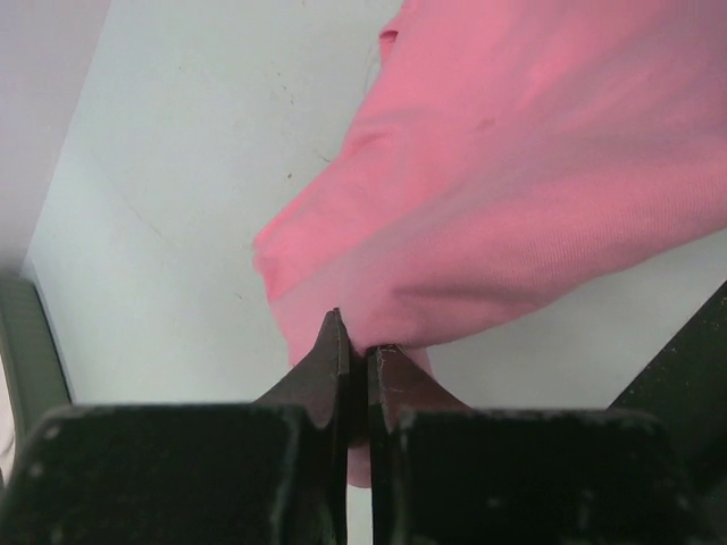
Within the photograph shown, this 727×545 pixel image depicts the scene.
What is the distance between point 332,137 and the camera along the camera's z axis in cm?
30.4

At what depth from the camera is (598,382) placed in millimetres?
190

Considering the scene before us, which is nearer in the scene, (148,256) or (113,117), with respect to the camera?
(148,256)

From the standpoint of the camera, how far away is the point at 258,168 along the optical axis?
350 mm

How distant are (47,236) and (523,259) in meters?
0.73

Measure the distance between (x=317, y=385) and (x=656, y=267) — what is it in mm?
164

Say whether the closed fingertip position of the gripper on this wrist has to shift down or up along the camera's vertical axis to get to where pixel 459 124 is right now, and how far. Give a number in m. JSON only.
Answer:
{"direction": "up", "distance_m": 0.091}

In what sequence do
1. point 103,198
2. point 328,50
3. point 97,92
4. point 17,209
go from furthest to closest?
point 17,209 > point 97,92 > point 103,198 > point 328,50

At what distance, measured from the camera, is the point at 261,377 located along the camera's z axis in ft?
1.06

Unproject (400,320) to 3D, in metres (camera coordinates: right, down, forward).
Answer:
(0.010, 0.013, 0.120)

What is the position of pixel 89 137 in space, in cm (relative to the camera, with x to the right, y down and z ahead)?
(-36.5, -18.0, 57.8)

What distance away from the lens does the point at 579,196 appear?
0.13m

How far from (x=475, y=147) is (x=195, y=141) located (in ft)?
1.00

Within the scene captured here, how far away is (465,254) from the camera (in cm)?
12.7

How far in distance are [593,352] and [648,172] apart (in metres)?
0.10

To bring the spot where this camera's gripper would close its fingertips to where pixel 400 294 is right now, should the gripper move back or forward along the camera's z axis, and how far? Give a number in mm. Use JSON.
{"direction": "back", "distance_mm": 25}

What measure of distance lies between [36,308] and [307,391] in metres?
0.69

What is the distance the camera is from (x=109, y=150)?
534 mm

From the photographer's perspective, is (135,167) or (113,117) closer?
(135,167)

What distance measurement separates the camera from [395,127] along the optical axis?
0.771 feet

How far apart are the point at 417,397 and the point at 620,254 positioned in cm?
9.0

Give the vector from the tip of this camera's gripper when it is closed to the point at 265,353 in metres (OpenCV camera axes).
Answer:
(-0.071, 0.041, 0.173)

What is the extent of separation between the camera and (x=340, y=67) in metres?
0.31

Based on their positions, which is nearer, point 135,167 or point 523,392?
point 523,392

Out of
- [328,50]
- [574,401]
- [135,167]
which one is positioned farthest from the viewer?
[135,167]

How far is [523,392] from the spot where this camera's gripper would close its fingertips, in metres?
0.11

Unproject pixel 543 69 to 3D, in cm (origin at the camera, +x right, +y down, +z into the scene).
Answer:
(7.7, -8.8, 18.7)
